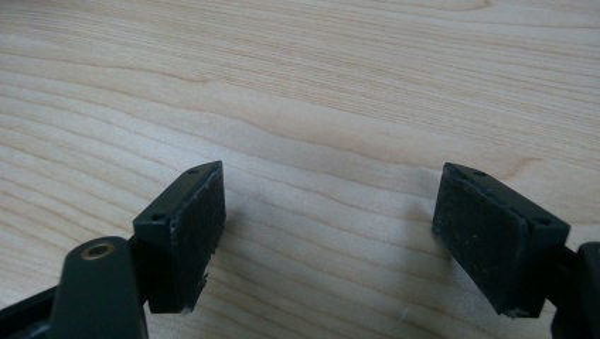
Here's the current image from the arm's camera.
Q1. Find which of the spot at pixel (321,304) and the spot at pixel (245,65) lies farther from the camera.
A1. spot at pixel (245,65)

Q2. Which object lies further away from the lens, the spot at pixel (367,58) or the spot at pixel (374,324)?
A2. spot at pixel (367,58)

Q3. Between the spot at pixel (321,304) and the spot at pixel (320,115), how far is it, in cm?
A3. 7.2

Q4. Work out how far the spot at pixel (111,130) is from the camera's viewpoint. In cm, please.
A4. 12.4

